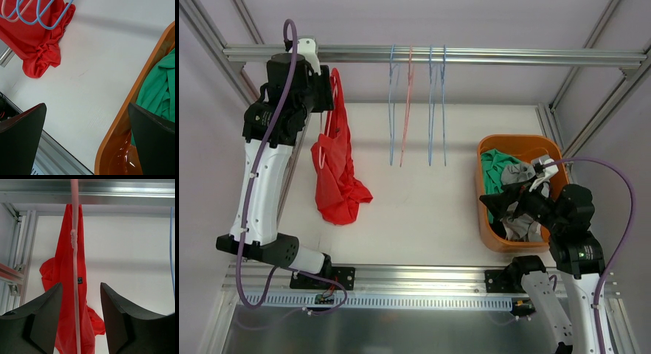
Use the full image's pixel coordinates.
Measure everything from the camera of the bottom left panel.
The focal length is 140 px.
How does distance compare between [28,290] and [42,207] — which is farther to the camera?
[42,207]

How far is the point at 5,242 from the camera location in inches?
23.44

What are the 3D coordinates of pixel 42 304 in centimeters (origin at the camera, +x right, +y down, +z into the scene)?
(-2.7, 2.3, 8.6)

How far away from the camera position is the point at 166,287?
0.564 metres

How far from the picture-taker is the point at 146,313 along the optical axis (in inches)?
2.82

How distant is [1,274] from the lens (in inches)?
15.18

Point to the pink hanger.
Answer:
[75, 252]

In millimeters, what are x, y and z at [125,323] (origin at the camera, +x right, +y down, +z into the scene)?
(17, 26, 65)

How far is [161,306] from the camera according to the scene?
21.40 inches

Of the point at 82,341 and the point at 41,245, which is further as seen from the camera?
the point at 41,245

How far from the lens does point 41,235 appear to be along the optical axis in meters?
0.619

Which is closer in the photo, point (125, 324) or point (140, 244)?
point (125, 324)

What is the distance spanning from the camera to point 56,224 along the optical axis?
636 millimetres

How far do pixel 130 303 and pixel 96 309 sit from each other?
466mm

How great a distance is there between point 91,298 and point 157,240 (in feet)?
1.224

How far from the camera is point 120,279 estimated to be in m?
0.570

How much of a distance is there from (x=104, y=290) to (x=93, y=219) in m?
0.567

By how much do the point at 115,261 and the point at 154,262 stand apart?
0.160 meters
